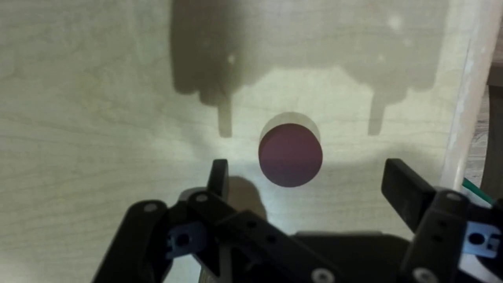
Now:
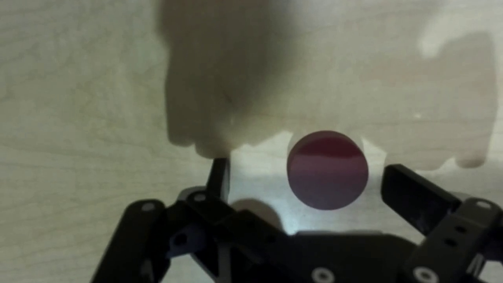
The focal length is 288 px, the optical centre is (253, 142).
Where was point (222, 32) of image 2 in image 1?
[222, 34]
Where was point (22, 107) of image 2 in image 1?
[29, 86]
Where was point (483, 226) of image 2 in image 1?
on the gripper
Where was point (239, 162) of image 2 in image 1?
[229, 145]
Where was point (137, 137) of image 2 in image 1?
[140, 119]
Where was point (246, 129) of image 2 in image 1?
[237, 118]
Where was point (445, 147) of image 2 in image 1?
[390, 141]
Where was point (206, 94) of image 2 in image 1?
[204, 86]
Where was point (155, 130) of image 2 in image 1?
[156, 114]
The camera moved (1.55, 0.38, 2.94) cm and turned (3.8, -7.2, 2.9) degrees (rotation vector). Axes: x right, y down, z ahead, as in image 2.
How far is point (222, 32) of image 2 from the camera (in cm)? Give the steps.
In image 1: (222, 34)
Lens distortion: small
Corrected for the turn = (222, 34) rotated by (-3.8, 7.2, -2.9) degrees = (254, 57)
Disparity in x = 254 - 222 = 32 px
Pixels from centre = 254 - 253 = 1 px
Depth = (focal length * move right - pixels from centre * move ahead) / disparity = (288 * 1.55 - 1 * 2.94) / 32 = (446.4 - 2.94) / 32 = 443.46 / 32 = 13.9 cm
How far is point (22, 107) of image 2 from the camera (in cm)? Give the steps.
In image 1: (29, 86)
Lens distortion: small
Corrected for the turn = (29, 86) rotated by (-3.8, 7.2, -2.9) degrees = (82, 119)
Disparity in x = 82 - 22 = 60 px
Pixels from centre = 82 - 253 = -171 px
Depth = (focal length * move right - pixels from centre * move ahead) / disparity = (288 * 1.55 - (-171) * 2.94) / 60 = (446.4 - (-502.74)) / 60 = 949.14 / 60 = 15.8 cm
